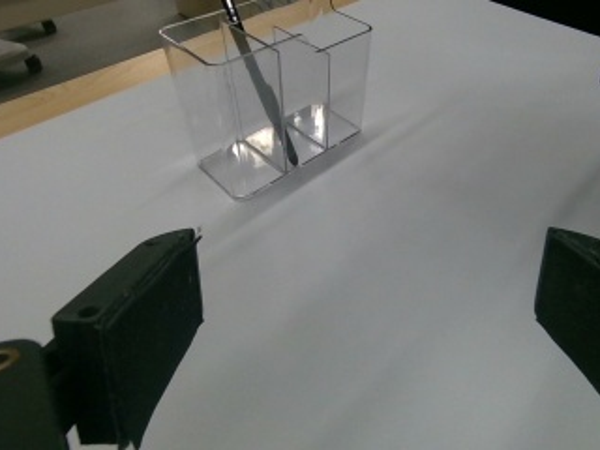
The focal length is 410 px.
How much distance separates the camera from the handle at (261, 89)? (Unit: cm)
Its depth is about 24.1cm.
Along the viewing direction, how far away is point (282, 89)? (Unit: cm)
Around 25.1cm.
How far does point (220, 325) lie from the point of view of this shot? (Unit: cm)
About 22.7cm from the camera.
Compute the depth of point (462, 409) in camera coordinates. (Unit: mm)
The depth is 190mm.
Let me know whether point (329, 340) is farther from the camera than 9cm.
yes
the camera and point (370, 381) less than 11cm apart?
no
